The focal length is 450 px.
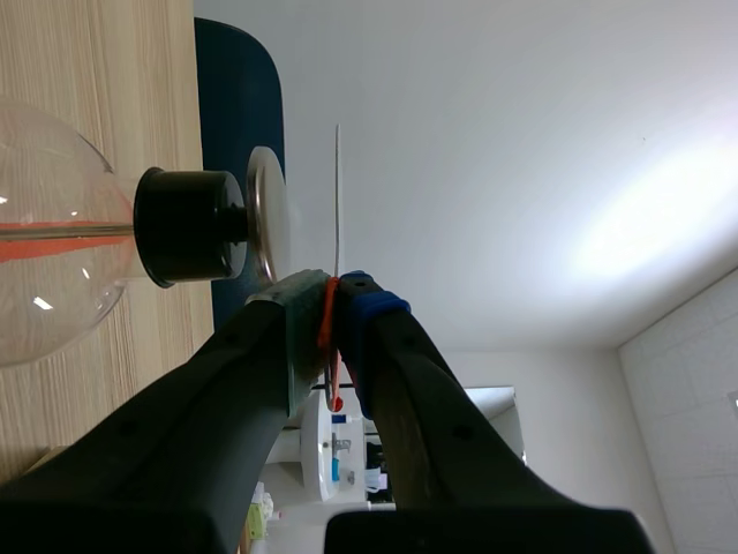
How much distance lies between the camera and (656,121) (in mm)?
1225

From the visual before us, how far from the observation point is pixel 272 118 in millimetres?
609

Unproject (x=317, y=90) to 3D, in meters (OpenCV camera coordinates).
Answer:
(-0.146, -0.461, 1.127)

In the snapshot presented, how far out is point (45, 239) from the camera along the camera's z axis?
0.435ft

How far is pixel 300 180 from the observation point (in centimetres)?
141.1

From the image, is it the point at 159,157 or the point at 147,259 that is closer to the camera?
the point at 147,259

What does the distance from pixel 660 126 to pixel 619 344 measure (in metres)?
1.731

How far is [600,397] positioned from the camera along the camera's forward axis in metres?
2.583

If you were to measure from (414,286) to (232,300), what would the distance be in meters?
1.452

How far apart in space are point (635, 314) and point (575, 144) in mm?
1363

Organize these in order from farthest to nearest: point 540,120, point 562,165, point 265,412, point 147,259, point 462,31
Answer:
point 562,165 > point 540,120 > point 462,31 > point 147,259 > point 265,412

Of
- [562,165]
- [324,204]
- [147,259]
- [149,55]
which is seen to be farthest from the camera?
[324,204]

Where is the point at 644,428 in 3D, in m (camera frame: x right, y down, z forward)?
(1.480, 0.851, 2.457)

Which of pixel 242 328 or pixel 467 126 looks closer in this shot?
pixel 242 328

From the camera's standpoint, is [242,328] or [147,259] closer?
[242,328]

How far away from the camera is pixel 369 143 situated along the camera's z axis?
4.204 ft

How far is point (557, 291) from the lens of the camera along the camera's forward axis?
2061mm

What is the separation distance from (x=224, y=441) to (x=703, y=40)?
4.441 feet

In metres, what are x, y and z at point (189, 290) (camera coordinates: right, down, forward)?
(-0.203, 0.017, 0.489)

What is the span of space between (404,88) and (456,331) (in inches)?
61.92

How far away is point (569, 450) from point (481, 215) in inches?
64.60

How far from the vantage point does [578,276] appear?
6.385 ft

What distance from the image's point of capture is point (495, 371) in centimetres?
268.3
